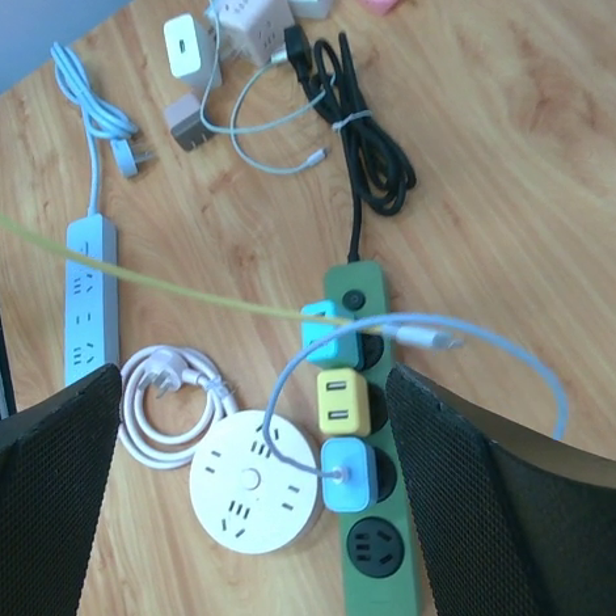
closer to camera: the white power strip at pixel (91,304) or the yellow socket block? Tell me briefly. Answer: The yellow socket block is in front.
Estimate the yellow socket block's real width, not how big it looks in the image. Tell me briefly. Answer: That'd be about 3.2 cm.
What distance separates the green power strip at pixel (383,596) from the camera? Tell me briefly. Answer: The green power strip at pixel (383,596) sits about 31.5 cm away.
